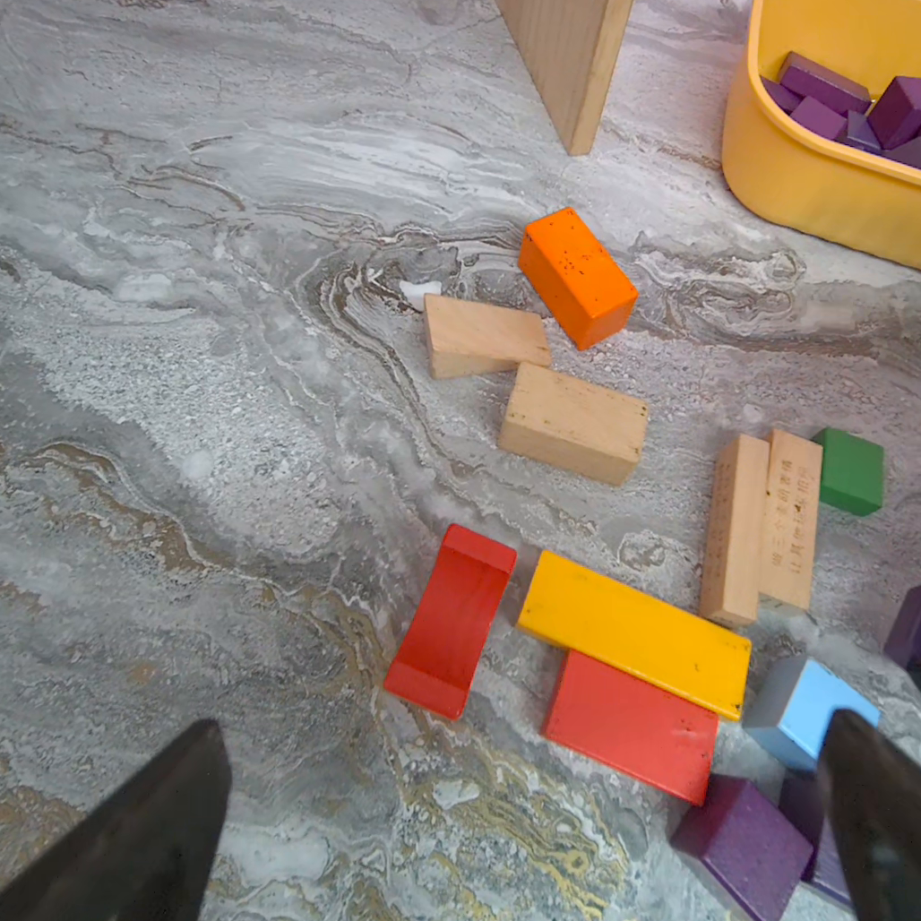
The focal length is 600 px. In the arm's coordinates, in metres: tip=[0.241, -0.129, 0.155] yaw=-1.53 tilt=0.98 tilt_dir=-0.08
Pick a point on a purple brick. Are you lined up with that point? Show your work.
Purple brick: at (734, 837)
Where the gripper would land if lowered straight down: (460, 746)
Gap right in the picture ≈ 0.088 m
Gap up in the picture ≈ -0.025 m
Picture right, in the arm's axes = (cos(yaw), sin(yaw)) = (cos(-1.53), sin(-1.53)) = (0.041, -0.999)
Picture up, in the arm's axes = (-sin(yaw), cos(yaw)) = (0.999, 0.041)
Move = gap right · picture right + gap up · picture up = 0.088 · (0.041, -0.999) + (-0.025) · (0.999, 0.041) = (-0.021, -0.089) m
New position = tip + move = (0.241, -0.129) + (-0.021, -0.089) = (0.220, -0.218) m
Length of the move = √((-0.021)² + (-0.089)²) = 0.091 m
Lined up (within 0.02 m)? 0.091 ≥ 0.02, so no
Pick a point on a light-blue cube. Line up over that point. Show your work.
Light-blue cube: at (787, 720)
Where the gripper would land if lowered straight down: (460, 746)
Gap right in the picture ≈ 0.114 m
Gap up in the picture ≈ 0.007 m
Picture right, in the arm's axes = (cos(yaw), sin(yaw)) = (cos(-1.53), sin(-1.53)) = (0.041, -0.999)
Picture up, in the arm's axes = (-sin(yaw), cos(yaw)) = (0.999, 0.041)
Move = gap right · picture right + gap up · picture up = 0.114 · (0.041, -0.999) + 0.007 · (0.999, 0.041) = (0.012, -0.114) m
New position = tip + move = (0.241, -0.129) + (0.012, -0.114) = (0.253, -0.243) m
Length of the move = √(0.012² + (-0.114)²) = 0.115 m
Lined up to begin with (within 0.02 m)? 0.115 ≥ 0.02, so no
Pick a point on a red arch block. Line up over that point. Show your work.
Red arch block: at (441, 649)
Where the gripper would land if lowered straight down: (460, 746)
Gap right in the picture ≈ -0.010 m
Gap up in the picture ≈ 0.029 m
Picture right, in the arm's axes = (cos(yaw), sin(yaw)) = (cos(-1.53), sin(-1.53)) = (0.041, -0.999)
Picture up, in the arm's axes = (-sin(yaw), cos(yaw)) = (0.999, 0.041)
Move = gap right · picture right + gap up · picture up = -0.010 · (0.041, -0.999) + 0.029 · (0.999, 0.041) = (0.029, 0.011) m
New position = tip + move = (0.241, -0.129) + (0.029, 0.011) = (0.270, -0.118) m
Length of the move = √(0.029² + 0.011²) = 0.031 m
Lined up to begin with (within 0.02 m)? 0.031 ≥ 0.02, so no
